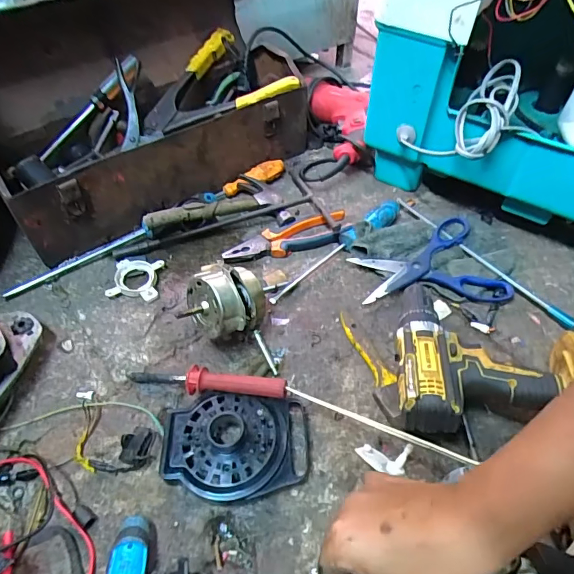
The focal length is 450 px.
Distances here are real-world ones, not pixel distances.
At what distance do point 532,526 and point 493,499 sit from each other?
0.83 inches

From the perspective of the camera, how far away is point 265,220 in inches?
26.21

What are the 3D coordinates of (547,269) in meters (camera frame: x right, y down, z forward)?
(0.362, -0.024, 0.619)

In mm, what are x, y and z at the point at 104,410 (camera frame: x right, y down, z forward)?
(-196, 133, 480)

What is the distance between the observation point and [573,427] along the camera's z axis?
246 millimetres

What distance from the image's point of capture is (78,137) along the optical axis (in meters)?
0.650

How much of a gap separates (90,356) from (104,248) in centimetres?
16.2

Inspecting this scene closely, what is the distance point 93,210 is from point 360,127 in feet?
1.408

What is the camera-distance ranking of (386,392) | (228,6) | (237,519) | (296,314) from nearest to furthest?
1. (237,519)
2. (386,392)
3. (296,314)
4. (228,6)

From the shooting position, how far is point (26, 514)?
426 millimetres

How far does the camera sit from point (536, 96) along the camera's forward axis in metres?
0.735

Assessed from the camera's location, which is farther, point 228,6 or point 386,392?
point 228,6

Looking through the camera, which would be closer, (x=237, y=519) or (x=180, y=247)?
(x=237, y=519)

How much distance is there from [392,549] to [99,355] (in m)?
0.390

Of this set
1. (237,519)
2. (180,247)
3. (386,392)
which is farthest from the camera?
(180,247)

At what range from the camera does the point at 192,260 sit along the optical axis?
0.611 meters

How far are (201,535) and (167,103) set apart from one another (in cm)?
56.1

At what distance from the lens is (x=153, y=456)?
1.492ft

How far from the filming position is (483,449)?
469mm

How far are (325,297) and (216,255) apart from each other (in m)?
0.165

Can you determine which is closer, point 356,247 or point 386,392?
point 386,392

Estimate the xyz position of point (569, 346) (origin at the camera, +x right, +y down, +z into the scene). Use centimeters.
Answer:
(27.9, 5.9, 43.9)

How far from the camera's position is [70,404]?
1.568 ft
